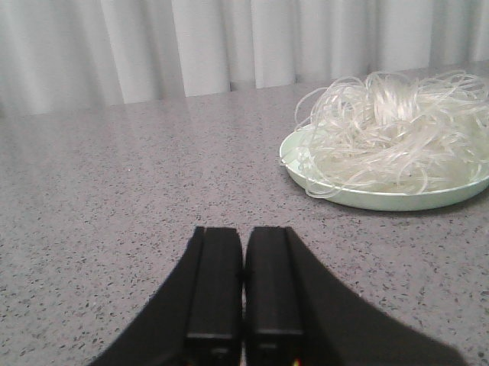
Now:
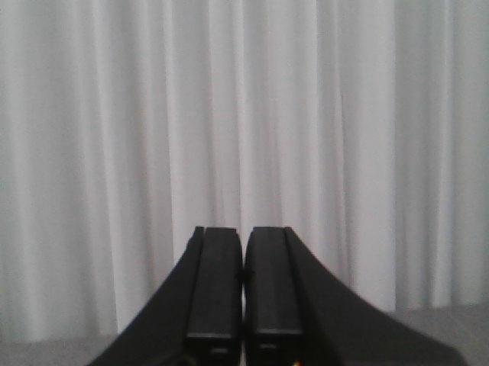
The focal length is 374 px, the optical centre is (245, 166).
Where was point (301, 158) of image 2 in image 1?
out of view
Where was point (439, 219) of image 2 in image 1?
out of view
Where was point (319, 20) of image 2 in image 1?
out of view
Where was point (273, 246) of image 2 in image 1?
on the gripper
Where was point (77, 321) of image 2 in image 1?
[80, 93]
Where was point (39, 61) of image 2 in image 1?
out of view
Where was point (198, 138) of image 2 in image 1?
out of view
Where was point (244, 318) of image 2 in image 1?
on the gripper
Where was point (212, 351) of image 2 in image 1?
on the gripper
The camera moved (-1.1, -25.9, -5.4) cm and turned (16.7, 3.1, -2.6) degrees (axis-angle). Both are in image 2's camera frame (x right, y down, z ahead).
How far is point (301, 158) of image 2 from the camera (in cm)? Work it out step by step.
Match in image 1: out of view, so can't triangulate
Depth by eye ≈ 72.8 cm
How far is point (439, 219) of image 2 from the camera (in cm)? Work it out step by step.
Match in image 1: out of view, so can't triangulate
Depth by eye ≈ 75.7 cm
